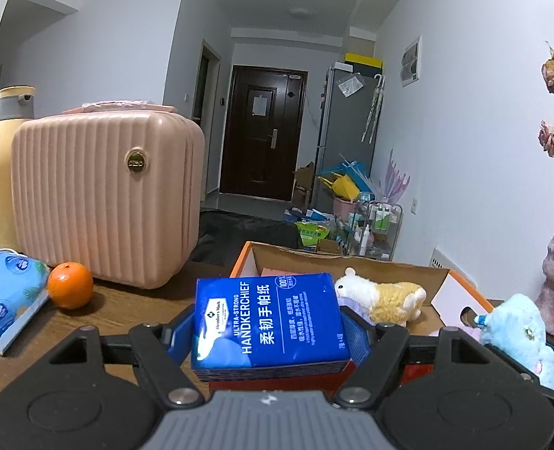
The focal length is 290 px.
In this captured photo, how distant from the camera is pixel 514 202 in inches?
30.23

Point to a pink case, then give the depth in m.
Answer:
(107,196), 0.319 m

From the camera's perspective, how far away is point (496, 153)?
2.905ft

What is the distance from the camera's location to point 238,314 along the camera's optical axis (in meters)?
0.13

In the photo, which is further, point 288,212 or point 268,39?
point 268,39

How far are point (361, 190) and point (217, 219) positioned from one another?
1.56 metres

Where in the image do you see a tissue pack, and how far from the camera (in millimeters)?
[268,322], 128 millimeters

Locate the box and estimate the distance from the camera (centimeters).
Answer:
(445,286), 40.9 centimeters

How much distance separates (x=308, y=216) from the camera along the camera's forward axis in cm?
281.9

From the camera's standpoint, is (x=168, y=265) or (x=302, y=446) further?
(x=168, y=265)

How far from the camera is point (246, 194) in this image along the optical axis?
481.3 cm

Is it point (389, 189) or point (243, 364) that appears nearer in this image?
point (243, 364)

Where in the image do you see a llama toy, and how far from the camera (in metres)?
(384, 296), 0.343 metres

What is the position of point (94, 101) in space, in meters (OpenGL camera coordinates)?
(-1.775, 1.245, -2.296)

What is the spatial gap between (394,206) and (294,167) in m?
2.95

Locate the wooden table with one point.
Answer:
[123,310]

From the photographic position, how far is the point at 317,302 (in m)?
0.14

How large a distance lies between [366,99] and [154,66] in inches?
79.99

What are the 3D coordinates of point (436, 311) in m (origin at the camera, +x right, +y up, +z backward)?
(0.258, -0.136, -0.408)

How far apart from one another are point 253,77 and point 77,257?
15.049ft

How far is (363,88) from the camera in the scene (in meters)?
2.60

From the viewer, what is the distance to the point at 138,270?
34.5 centimetres
